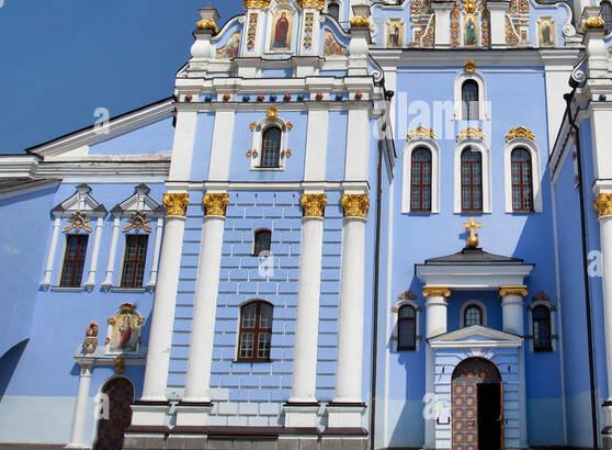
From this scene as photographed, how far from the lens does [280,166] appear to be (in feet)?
67.7

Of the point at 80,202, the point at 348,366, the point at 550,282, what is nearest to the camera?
the point at 348,366

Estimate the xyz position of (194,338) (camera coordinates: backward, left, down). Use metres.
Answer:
(-19.53, 2.74, 2.87)

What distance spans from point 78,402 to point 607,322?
54.2 feet

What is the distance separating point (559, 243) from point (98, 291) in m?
15.2

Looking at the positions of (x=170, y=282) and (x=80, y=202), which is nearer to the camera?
(x=170, y=282)

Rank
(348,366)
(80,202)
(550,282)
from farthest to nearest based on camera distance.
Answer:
(80,202) > (550,282) > (348,366)

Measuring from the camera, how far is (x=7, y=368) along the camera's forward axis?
1000 inches

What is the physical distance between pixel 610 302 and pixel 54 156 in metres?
19.9

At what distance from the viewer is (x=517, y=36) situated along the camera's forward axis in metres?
25.6

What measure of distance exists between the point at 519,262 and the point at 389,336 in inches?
183

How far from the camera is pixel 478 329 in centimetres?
2101

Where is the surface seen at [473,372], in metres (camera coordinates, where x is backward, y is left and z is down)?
(-21.26, -5.02, 4.39)

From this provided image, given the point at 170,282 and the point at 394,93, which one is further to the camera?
the point at 394,93

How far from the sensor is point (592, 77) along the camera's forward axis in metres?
18.8

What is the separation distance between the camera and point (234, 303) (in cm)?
1977

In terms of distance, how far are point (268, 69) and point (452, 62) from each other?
7.61 meters

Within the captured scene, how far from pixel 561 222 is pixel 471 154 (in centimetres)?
411

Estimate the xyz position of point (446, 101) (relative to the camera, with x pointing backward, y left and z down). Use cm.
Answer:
(-2500, -504, -442)

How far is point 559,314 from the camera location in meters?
21.9

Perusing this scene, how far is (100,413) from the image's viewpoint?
24494 millimetres

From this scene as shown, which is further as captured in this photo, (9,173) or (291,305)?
(9,173)

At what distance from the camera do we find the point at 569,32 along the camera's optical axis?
84.7 feet
